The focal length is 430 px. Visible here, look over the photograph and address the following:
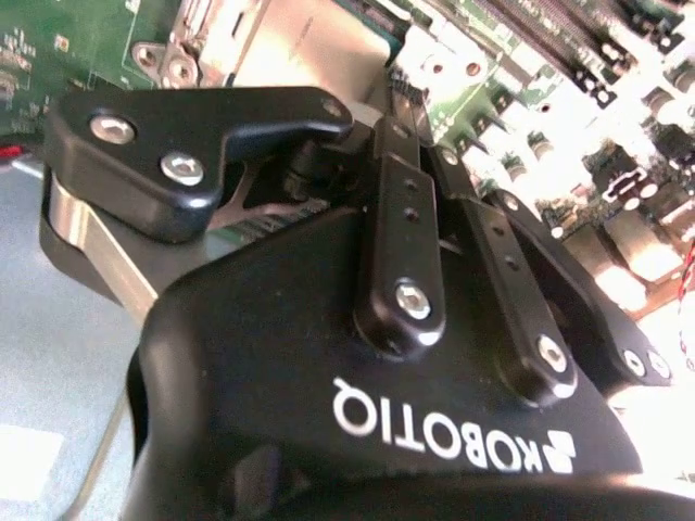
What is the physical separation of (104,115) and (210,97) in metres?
0.027

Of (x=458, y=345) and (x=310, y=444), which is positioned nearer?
(x=310, y=444)

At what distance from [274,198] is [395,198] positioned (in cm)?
4.7

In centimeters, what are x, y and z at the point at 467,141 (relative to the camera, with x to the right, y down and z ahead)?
(5.4, -5.0, 19.0)

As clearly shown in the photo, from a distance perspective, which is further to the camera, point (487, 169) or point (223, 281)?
point (487, 169)

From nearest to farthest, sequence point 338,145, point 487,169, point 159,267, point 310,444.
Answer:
point 310,444 → point 159,267 → point 338,145 → point 487,169

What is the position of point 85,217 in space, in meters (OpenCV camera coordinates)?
(-0.050, -0.007, 0.082)

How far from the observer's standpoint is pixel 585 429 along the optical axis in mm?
82

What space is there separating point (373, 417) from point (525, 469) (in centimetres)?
2.8

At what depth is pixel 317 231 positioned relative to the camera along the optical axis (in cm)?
9.0

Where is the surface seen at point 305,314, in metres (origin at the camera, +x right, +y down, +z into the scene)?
(-0.007, 0.010, 0.071)

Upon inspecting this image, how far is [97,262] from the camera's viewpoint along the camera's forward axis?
85mm

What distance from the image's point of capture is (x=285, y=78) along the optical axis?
17.2 centimetres

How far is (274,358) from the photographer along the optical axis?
0.206 ft

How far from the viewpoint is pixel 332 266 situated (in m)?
0.083

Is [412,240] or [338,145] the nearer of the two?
[412,240]

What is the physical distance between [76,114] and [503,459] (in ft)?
0.316

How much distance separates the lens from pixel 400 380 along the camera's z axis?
0.233 feet

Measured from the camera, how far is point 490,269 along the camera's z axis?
9.6cm

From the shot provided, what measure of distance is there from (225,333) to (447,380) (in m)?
0.039

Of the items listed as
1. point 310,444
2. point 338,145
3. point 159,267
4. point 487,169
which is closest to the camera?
point 310,444

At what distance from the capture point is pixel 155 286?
75 mm
